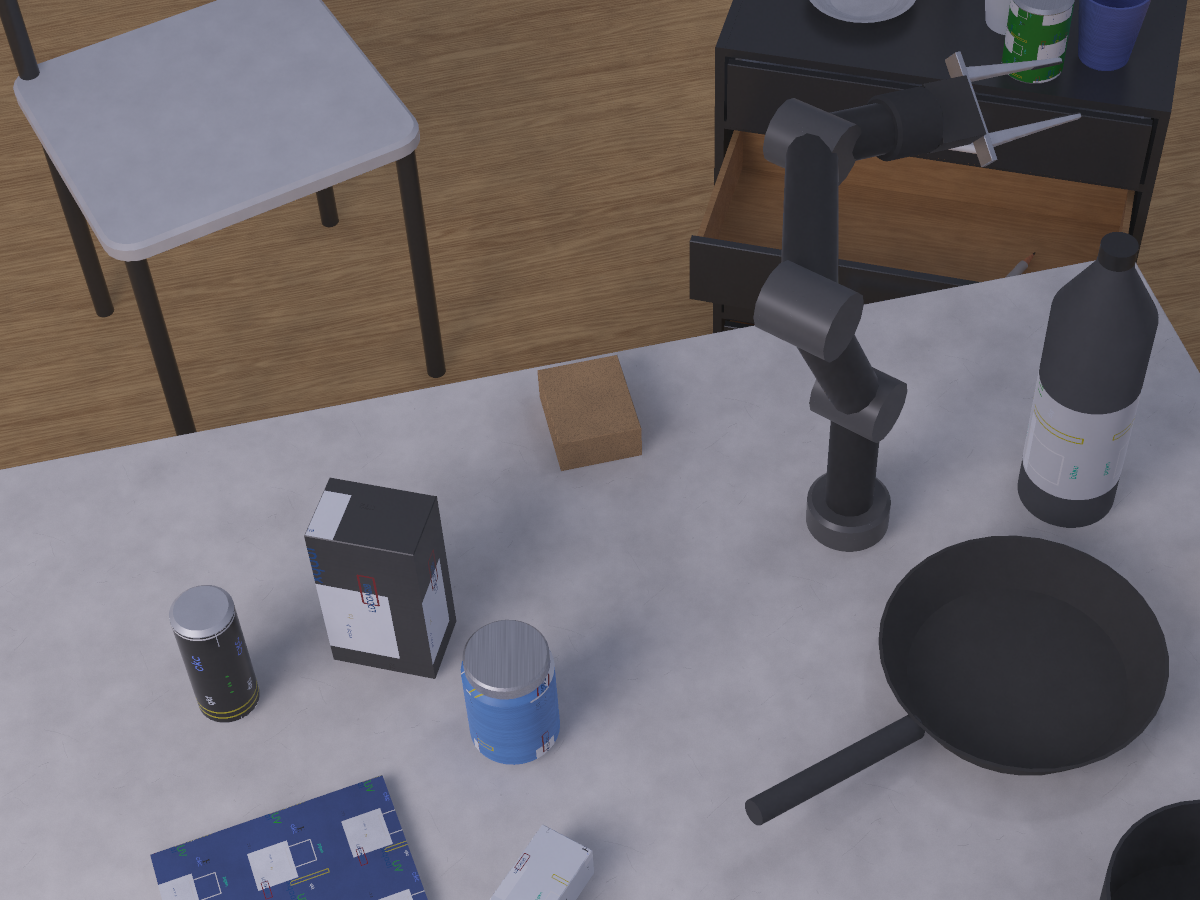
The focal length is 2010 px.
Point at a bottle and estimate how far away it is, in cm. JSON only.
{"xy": [1088, 388], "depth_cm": 168.2}
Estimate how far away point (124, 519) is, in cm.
186.9
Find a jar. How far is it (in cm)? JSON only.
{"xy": [510, 692], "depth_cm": 159.8}
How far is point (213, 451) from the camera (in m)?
1.919
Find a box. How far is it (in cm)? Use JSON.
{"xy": [589, 412], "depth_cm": 188.0}
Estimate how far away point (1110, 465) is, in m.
1.764
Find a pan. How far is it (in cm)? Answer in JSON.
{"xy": [1006, 665], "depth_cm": 172.3}
